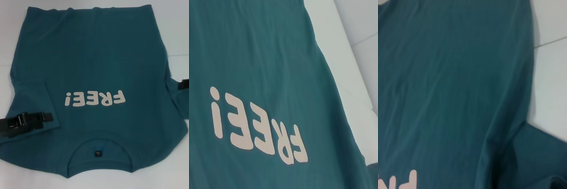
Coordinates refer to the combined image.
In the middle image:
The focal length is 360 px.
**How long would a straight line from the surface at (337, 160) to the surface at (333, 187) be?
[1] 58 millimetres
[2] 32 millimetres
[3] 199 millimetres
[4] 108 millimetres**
[1]

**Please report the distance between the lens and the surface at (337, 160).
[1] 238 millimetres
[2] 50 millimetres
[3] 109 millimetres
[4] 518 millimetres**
[4]

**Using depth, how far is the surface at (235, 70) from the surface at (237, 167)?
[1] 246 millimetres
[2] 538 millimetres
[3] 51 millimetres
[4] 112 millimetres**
[4]

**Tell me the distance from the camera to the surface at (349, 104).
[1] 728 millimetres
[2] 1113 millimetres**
[1]

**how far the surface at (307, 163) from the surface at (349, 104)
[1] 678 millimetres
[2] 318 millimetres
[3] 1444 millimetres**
[2]

